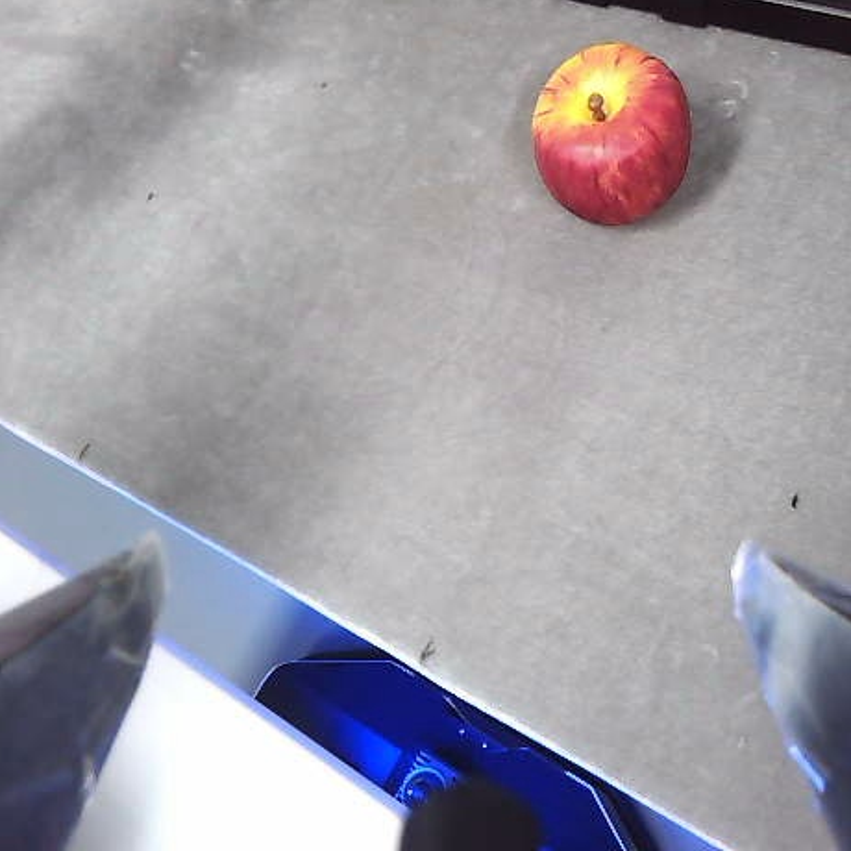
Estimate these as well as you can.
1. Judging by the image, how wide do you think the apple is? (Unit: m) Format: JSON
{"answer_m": 0.068}
